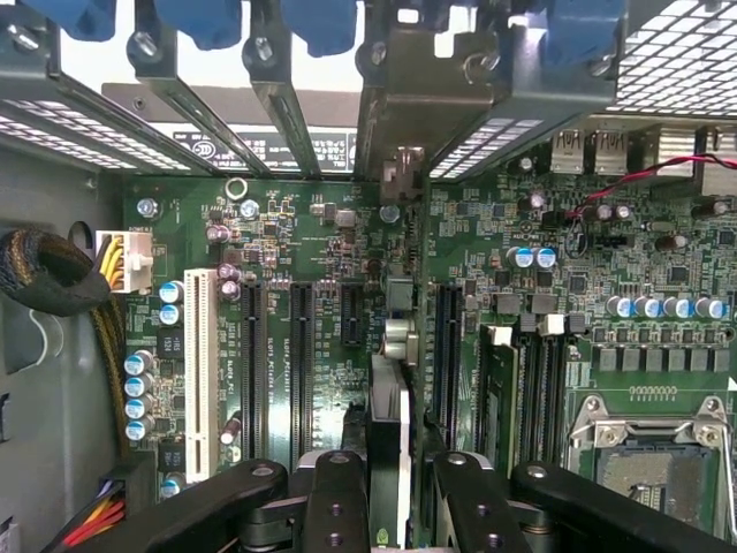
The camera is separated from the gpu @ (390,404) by 0.132 meters.
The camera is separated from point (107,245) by 0.163 meters.
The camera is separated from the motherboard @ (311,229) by 0.190 meters.
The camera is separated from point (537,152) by 0.184 meters.
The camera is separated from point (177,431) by 0.193 meters.
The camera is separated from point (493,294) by 0.196 meters.
